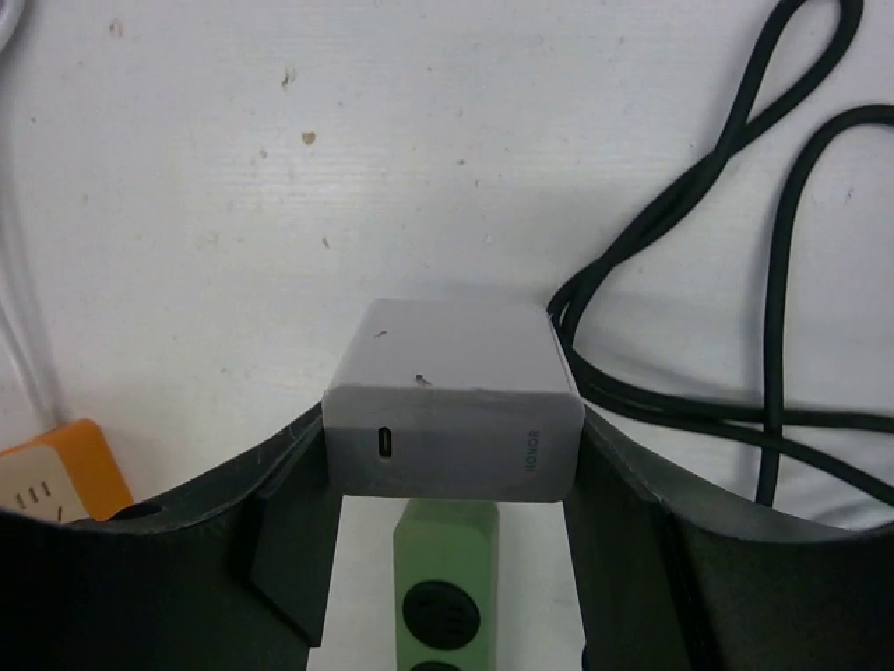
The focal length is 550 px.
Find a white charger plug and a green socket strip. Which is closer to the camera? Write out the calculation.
White charger plug: at (451, 401), depth ≈ 11.3 cm
Green socket strip: at (444, 538), depth ≈ 24.6 cm
Comparison: 11.3 < 24.6
Answer: white charger plug
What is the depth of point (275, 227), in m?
0.26
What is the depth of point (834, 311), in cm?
22.0
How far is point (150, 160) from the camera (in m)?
0.27
